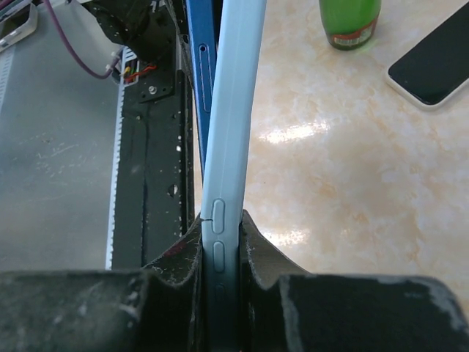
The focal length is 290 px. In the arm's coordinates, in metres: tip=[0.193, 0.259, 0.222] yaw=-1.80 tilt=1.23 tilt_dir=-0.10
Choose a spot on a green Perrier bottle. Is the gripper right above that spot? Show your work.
Green Perrier bottle: pixel (349, 20)
Where the gripper would land: (290, 251)
Error right in the image ≈ 0.094 m
Error up in the image ≈ 0.251 m
Image right, in the arm's axes = (cos(yaw), sin(yaw)) = (cos(-1.80), sin(-1.80)) = (-0.227, -0.974)
Image up, in the arm's axes = (-sin(yaw), cos(yaw)) = (0.974, -0.227)
Move = error right × image right + error up × image up = 0.094 × (-0.227, -0.974) + 0.251 × (0.974, -0.227) = (0.223, -0.149) m
New position = tip + move = (0.193, 0.259) + (0.223, -0.149) = (0.416, 0.110) m
Distance to move = √(0.223² + (-0.149)²) = 0.268 m
Lined up (within 0.02 m)? 0.268 ≥ 0.02, so no
